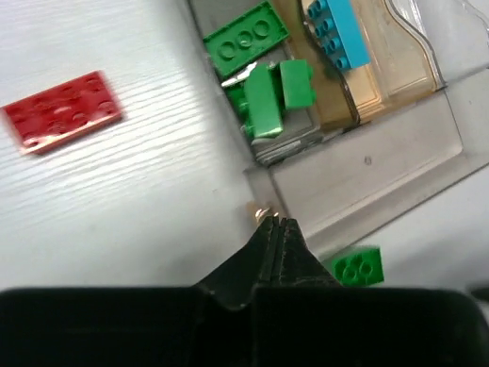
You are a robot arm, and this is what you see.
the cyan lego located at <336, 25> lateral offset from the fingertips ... right 4 centimeters
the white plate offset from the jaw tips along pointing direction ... not in view
